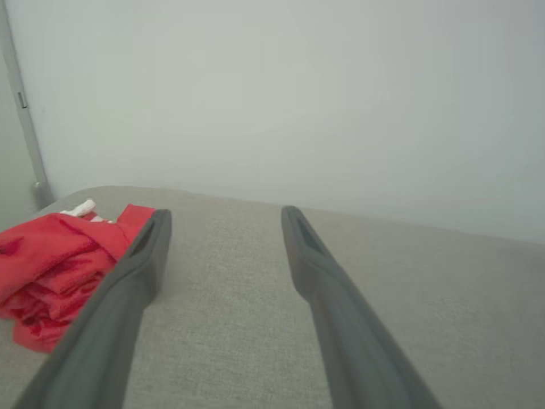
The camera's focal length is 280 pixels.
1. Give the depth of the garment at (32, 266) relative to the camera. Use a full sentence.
The camera sees the garment at (32, 266) at a depth of 0.176 m.
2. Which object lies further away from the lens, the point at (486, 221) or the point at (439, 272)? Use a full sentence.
Of the point at (486, 221) and the point at (439, 272), the more remote from the camera is the point at (486, 221).
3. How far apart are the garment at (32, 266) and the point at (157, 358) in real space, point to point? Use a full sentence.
The straight-line distance between the garment at (32, 266) and the point at (157, 358) is 0.117 m.
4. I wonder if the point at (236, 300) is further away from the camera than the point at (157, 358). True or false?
true
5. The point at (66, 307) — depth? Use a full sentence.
Seen from the camera, the point at (66, 307) lies at a depth of 0.193 m.
